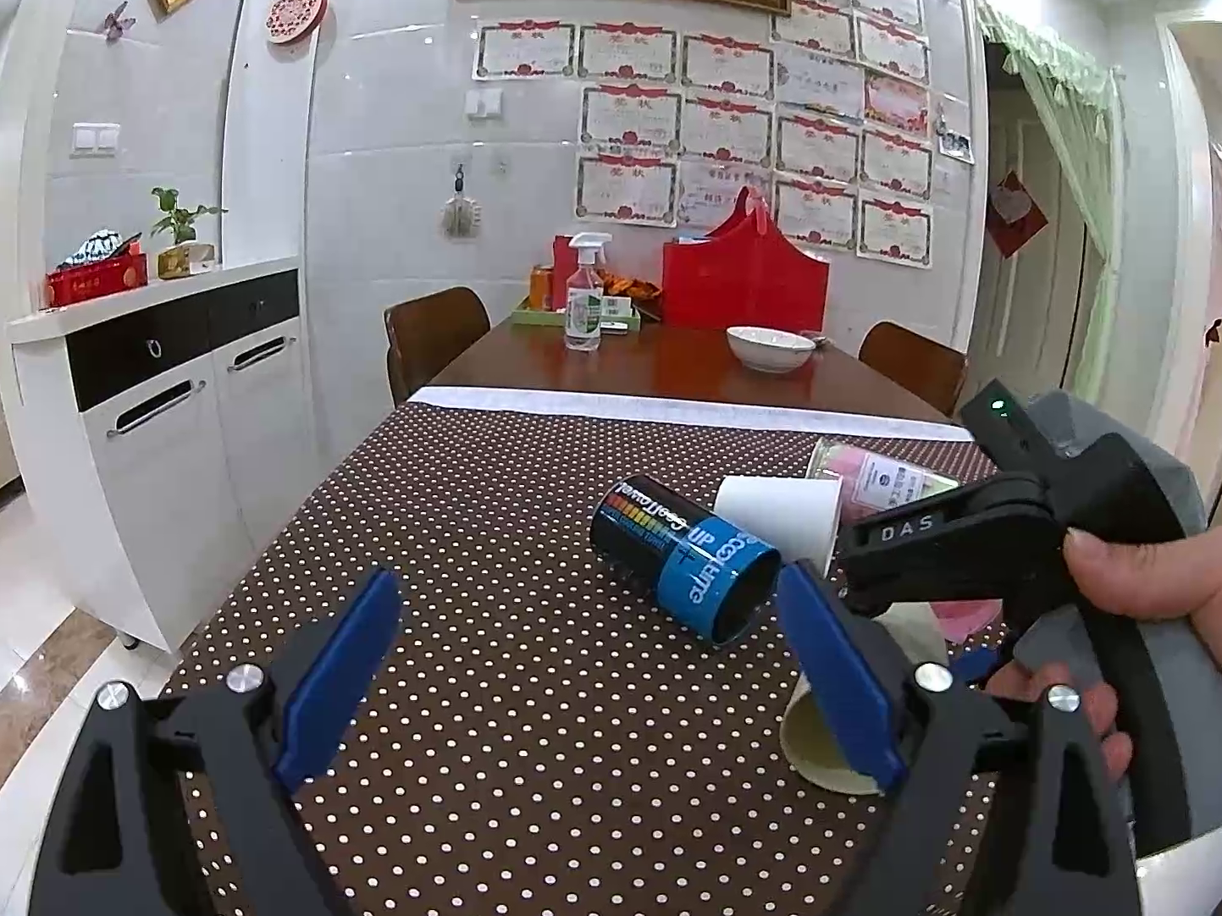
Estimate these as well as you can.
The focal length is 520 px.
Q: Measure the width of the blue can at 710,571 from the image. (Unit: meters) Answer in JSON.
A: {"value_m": 0.057}
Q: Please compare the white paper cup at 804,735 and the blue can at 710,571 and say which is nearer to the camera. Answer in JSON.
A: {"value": "white paper cup"}
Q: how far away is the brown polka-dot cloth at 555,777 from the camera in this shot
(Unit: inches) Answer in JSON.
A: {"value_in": 7.8}
